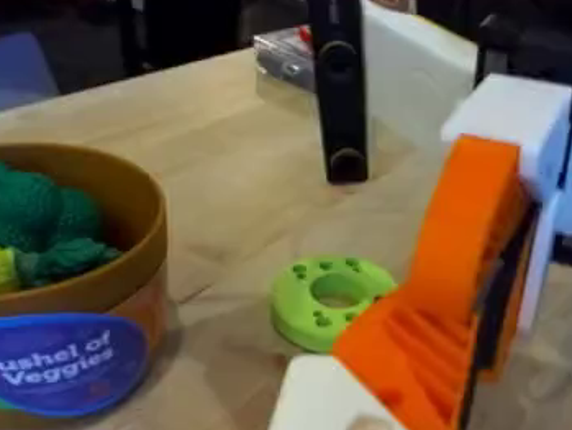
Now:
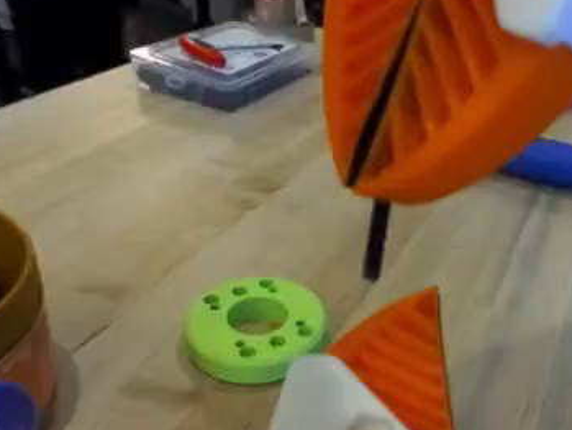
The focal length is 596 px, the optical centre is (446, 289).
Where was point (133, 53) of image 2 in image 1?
[256, 39]
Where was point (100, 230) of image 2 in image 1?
[212, 197]
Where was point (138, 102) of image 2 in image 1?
[255, 85]
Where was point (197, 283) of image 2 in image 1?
[292, 254]
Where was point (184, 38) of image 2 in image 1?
[303, 29]
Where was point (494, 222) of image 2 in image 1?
out of view
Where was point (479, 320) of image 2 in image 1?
[557, 329]
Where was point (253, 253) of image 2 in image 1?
[347, 236]
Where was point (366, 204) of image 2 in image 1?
hidden
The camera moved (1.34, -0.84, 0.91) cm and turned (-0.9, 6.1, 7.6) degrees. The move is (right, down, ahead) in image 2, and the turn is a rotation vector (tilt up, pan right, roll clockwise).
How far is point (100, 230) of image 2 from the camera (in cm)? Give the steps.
Same point in image 1: (212, 197)
Lens distortion: small
With the camera's turn undone = (212, 197) rotated by (0.9, -6.1, -7.6) degrees = (123, 220)
Disparity in x = 123 − 100 = 23 px
Pixels from centre = 123 − 446 = -323 px
Depth = (focal length × move right − pixels from centre × move ahead) ÷ disparity = (596 × 1.34 − (-323) × 0.91) ÷ 23 = (798.64 − (-293.93)) ÷ 23 = 1092.57 ÷ 23 = 47.5 cm
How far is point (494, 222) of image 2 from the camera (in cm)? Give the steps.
Same point in image 1: out of view, so can't triangulate
Estimated depth ≈ 56.2 cm
